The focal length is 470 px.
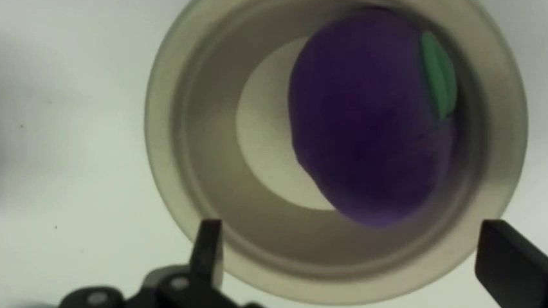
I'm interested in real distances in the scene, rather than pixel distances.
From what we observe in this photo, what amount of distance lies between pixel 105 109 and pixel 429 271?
0.604 ft

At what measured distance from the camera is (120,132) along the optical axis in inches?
10.19

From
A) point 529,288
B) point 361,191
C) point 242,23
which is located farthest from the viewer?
point 242,23

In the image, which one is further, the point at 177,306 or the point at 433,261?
the point at 433,261

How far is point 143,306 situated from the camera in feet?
0.367

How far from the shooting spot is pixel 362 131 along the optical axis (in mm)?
176

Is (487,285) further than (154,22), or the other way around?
(154,22)

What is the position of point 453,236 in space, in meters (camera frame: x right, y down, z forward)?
(0.078, 0.036, 0.207)

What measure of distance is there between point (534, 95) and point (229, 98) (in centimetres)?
13.7

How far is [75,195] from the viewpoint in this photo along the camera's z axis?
278 mm

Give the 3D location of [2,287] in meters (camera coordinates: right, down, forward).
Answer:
(-0.188, 0.093, 0.317)

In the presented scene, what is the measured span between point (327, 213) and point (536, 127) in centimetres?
10.3

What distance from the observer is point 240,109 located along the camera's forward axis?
0.783ft

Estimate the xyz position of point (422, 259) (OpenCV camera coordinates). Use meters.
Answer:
(0.066, 0.048, 0.213)

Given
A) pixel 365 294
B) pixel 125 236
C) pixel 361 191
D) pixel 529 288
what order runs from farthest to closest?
pixel 125 236 → pixel 365 294 → pixel 361 191 → pixel 529 288

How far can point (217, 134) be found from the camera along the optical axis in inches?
9.31

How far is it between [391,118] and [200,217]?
0.107 meters

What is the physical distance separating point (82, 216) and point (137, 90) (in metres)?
0.091

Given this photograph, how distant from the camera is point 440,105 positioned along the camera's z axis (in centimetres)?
17.4

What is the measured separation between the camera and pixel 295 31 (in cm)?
21.5

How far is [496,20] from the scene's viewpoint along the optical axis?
0.678 feet

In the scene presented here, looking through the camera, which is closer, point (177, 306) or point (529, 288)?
point (177, 306)

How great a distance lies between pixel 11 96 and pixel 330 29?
190mm
